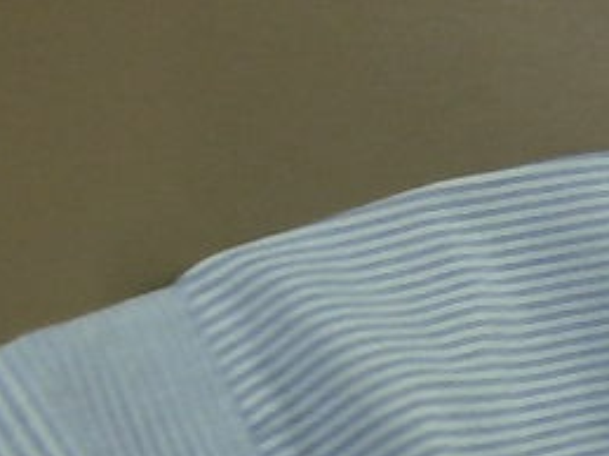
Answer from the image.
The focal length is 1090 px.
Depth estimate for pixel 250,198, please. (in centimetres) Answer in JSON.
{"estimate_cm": 18.6}
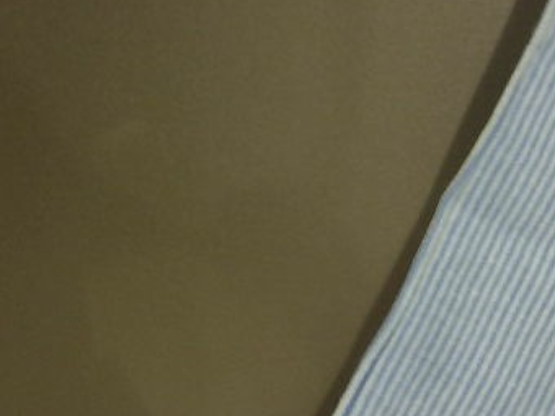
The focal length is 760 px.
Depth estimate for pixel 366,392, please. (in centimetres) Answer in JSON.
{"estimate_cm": 15.7}
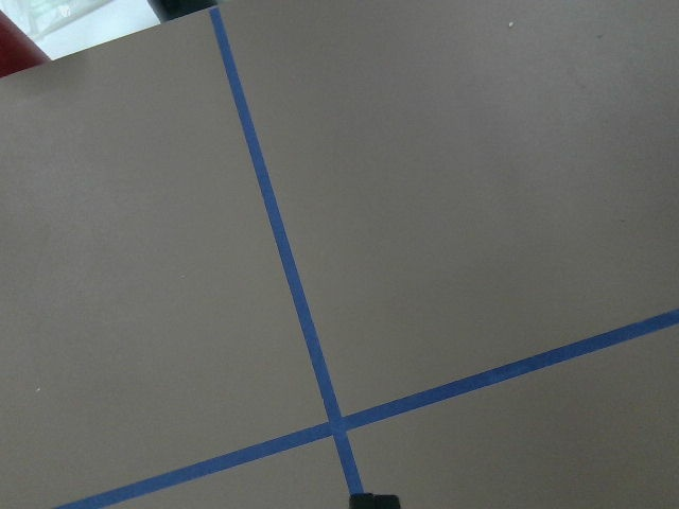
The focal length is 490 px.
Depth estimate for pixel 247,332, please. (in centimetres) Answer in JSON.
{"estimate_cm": 38.5}
